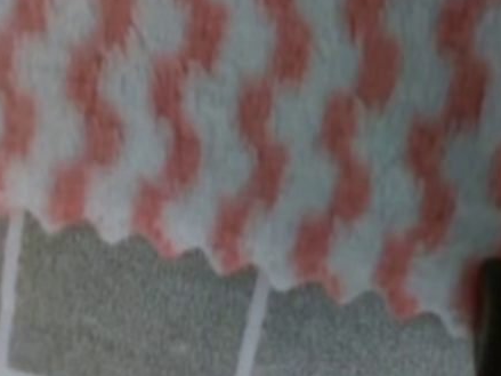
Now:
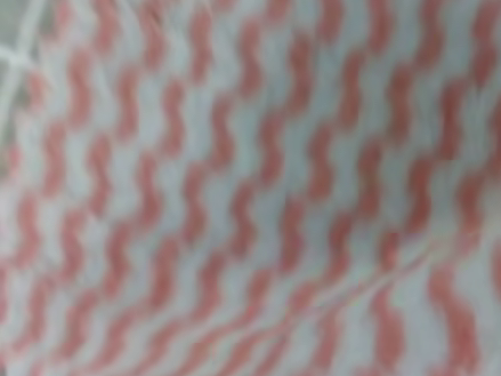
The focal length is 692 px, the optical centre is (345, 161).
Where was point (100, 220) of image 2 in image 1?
out of view
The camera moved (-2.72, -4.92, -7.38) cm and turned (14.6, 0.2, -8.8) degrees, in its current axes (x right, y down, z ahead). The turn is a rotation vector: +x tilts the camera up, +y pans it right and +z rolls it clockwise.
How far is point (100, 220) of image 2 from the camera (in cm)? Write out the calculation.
In image 1: out of view, so can't triangulate
Depth ≈ 18.2 cm
